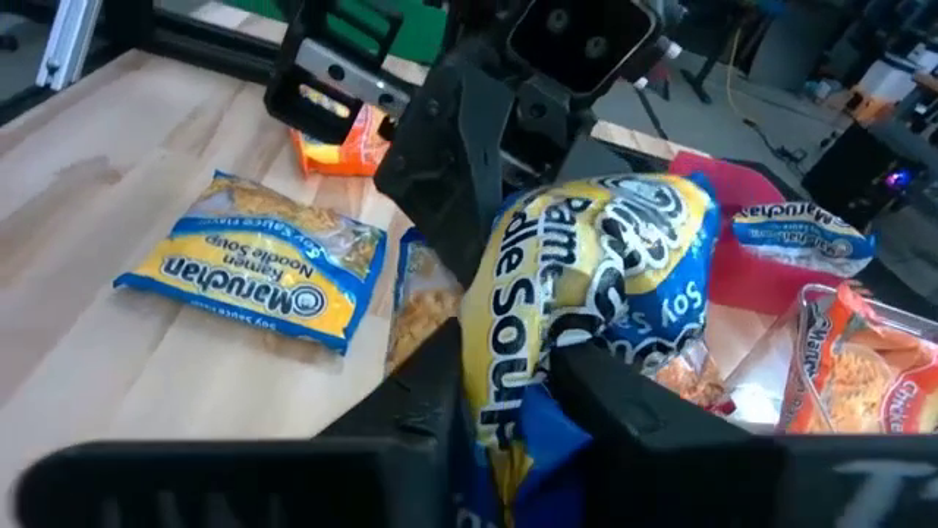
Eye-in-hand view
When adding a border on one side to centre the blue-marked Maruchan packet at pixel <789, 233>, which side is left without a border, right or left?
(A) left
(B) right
A
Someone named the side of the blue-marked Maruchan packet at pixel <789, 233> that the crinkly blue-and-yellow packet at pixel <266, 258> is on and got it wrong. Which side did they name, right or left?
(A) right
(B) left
A
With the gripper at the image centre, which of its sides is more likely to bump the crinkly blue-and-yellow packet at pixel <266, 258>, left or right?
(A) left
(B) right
A
